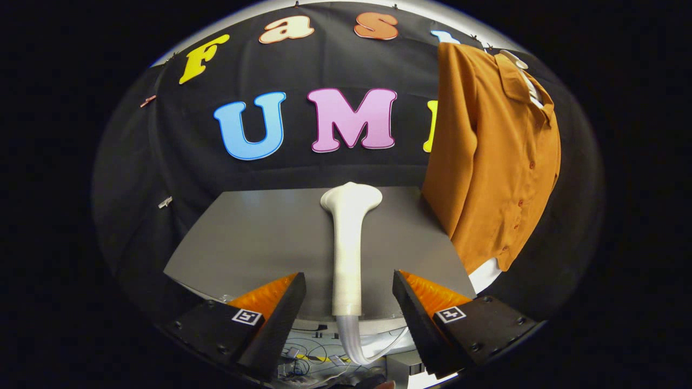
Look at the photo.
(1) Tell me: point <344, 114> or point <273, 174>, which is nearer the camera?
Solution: point <344, 114>
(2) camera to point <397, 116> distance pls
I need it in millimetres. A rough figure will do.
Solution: 668
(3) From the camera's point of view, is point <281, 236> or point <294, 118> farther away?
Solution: point <294, 118>
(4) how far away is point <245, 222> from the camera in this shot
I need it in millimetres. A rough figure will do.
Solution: 310
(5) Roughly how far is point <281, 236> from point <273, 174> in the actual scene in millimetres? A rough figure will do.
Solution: 545
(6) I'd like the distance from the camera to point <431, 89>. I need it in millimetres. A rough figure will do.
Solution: 590
